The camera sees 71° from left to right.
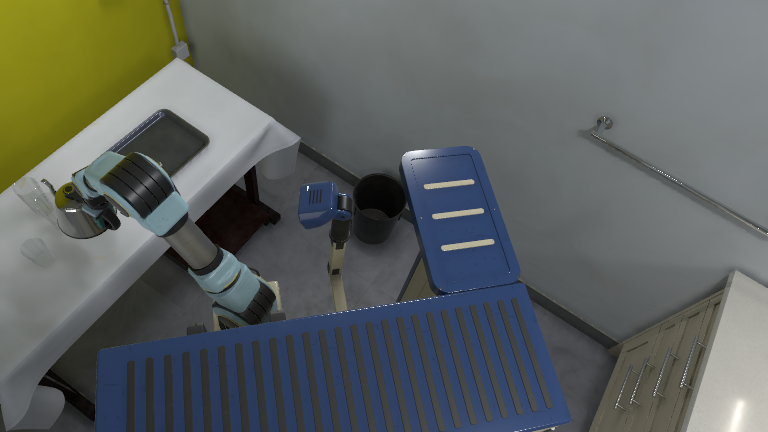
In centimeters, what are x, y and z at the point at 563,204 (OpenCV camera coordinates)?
(67.9, -4.3, 202.5)

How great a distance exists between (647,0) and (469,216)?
758 mm

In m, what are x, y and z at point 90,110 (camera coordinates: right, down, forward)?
(-1.305, -0.469, 2.382)

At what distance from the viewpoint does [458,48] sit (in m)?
1.766

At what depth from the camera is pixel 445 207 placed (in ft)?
3.576

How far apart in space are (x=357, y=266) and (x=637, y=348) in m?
1.284

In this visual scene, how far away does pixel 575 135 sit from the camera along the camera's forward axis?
175.7 centimetres

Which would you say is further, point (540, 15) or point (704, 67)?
point (540, 15)

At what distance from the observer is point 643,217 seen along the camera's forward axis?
184.9cm

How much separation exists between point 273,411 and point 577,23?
1.262 m

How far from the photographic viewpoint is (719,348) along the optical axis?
5.359ft

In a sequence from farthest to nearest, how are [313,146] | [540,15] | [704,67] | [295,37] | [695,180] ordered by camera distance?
[313,146] → [295,37] → [695,180] → [540,15] → [704,67]

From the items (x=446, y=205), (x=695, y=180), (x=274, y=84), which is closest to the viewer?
(x=446, y=205)

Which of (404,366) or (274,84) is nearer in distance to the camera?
(404,366)

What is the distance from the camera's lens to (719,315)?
1.704 m

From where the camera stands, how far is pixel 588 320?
8.188 feet

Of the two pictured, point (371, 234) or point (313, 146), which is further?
point (313, 146)

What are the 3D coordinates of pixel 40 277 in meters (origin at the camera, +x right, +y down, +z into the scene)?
(-1.024, 0.183, 1.597)

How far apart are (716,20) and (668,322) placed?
4.181 ft

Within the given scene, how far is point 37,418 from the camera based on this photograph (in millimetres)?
1665

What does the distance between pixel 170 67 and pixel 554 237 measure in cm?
165.5

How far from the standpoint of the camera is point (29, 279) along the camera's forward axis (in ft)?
5.215

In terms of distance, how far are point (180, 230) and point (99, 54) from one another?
1.607m
